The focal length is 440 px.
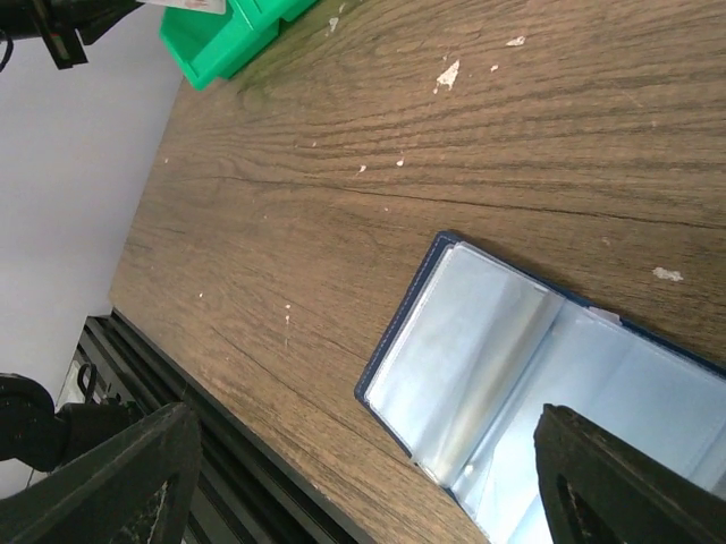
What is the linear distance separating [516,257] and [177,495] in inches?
6.60

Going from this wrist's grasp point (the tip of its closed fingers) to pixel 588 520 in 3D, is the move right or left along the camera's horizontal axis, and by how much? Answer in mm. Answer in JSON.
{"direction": "right", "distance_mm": 40}

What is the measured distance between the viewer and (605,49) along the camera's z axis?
0.656 feet

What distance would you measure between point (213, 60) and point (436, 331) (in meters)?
0.391

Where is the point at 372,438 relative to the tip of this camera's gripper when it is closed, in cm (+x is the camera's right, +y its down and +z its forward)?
(0.5, 5.4, 14.1)

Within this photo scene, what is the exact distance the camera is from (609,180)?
184mm

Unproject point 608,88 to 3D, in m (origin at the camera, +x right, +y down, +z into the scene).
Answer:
(0.110, -0.081, 0.194)

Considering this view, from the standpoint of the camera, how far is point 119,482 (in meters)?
0.068

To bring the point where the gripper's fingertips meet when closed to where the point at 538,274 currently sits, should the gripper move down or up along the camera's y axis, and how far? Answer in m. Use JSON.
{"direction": "up", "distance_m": 0.033}

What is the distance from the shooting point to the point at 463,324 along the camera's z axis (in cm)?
20.0

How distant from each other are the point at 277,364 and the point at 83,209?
1.607 ft

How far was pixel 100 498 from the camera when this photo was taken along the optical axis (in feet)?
0.209

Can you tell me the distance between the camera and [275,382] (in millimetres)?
306

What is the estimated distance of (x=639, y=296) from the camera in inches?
6.54

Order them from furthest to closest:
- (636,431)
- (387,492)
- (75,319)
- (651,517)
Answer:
(75,319) → (387,492) → (636,431) → (651,517)

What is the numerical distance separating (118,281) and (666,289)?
619 mm

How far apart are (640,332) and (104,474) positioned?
171mm

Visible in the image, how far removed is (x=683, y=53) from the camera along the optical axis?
0.177 m

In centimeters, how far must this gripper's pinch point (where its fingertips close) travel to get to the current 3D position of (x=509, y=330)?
10.8

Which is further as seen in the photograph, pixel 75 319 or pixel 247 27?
pixel 75 319

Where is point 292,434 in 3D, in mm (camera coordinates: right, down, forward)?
(-44, 104, 281)

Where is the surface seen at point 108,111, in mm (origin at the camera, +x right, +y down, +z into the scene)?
(-361, -229, 626)

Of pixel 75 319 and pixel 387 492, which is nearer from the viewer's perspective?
pixel 387 492

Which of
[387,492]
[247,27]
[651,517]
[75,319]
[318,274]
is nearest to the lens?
[651,517]

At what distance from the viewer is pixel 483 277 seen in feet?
0.653

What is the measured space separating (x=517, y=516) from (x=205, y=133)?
0.492m

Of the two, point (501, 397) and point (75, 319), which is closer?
point (501, 397)
